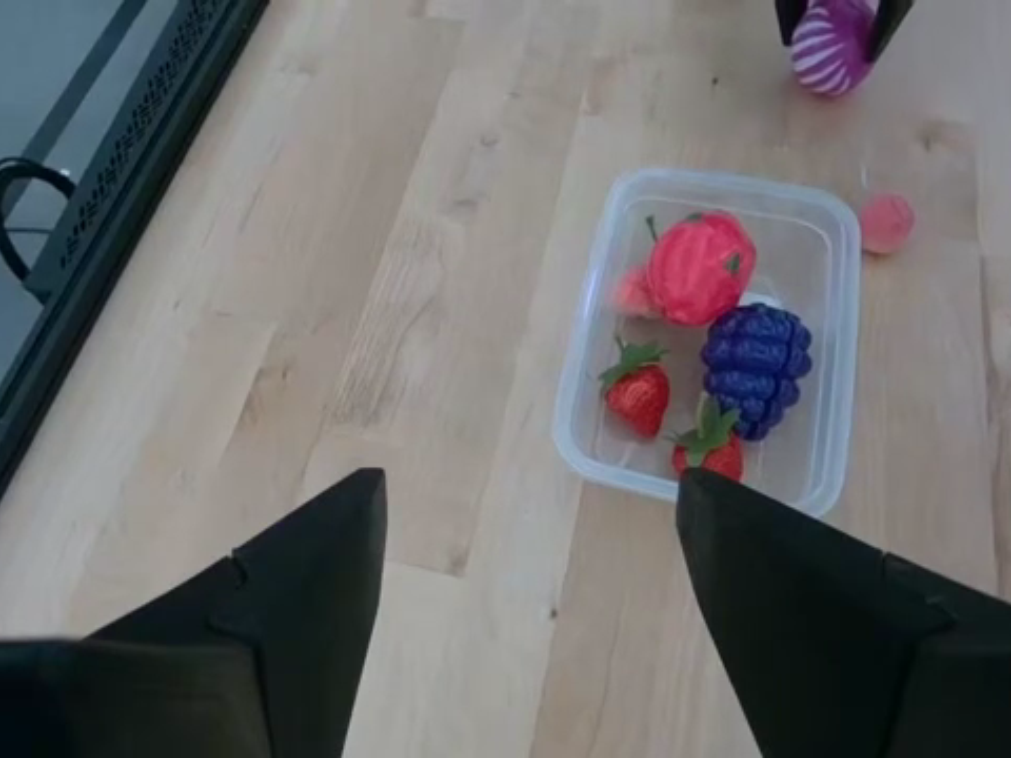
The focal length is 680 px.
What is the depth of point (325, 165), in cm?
44.4
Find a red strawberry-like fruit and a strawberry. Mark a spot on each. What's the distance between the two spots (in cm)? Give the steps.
Red strawberry-like fruit: pixel (635, 386), depth ≈ 32.8 cm
Strawberry: pixel (702, 266), depth ≈ 32.3 cm
Difference across the image ≈ 6.5 cm
Depth difference = 32.8 - 32.3 = 0.5 cm
Total distance = √(difference across the image² + depth difference²) = √(6.5² + 0.5²) = 6.5 cm
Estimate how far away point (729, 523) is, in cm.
8.8
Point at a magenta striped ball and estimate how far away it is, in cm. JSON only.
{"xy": [833, 66], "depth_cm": 39.9}
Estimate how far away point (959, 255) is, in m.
0.374
